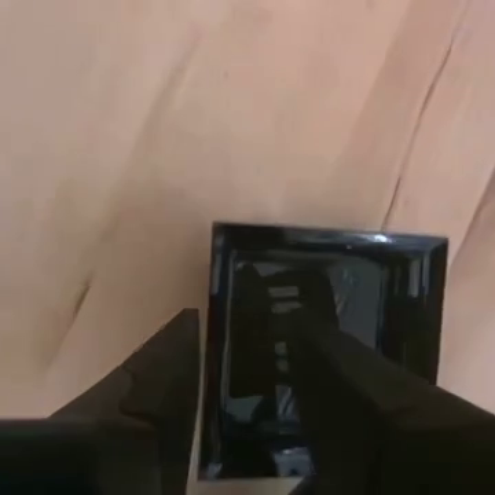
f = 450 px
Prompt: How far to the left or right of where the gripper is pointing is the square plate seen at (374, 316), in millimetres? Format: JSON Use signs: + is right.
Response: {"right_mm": 32}

